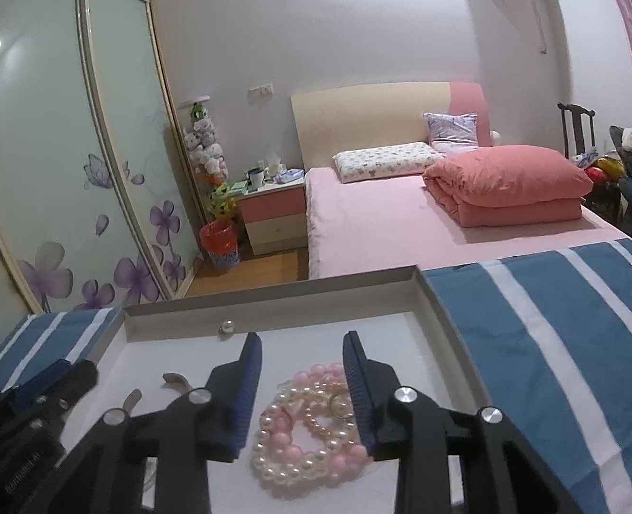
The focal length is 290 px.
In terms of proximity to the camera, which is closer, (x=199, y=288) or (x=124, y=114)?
(x=124, y=114)

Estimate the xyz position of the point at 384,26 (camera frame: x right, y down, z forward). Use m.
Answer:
(0.511, -1.654, 1.583)

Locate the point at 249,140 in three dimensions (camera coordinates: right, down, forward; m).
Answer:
(-0.470, -0.851, 1.970)

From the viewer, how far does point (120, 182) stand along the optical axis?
122.4 cm

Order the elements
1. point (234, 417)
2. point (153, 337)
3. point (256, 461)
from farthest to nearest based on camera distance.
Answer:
1. point (153, 337)
2. point (256, 461)
3. point (234, 417)

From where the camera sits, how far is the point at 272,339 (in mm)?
254

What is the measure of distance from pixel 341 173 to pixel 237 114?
91.0 cm

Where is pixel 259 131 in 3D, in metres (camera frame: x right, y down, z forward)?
(-0.397, -0.905, 1.946)

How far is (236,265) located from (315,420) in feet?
6.15

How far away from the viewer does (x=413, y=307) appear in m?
0.25

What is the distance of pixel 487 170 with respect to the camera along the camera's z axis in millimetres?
925

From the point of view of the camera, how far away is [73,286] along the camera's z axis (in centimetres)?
86.6

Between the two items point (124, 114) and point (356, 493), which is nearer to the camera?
point (356, 493)

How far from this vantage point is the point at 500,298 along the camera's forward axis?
0.24 m

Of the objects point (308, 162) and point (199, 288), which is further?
point (308, 162)

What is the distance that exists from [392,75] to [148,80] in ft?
5.58

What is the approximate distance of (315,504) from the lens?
0.402 feet

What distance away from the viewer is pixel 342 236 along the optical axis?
1.10 metres

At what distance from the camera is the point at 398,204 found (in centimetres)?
127.6

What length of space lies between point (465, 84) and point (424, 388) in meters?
2.35

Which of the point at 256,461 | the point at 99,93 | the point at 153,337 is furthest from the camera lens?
the point at 99,93

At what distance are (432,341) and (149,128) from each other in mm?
1968

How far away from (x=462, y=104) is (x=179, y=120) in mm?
2076
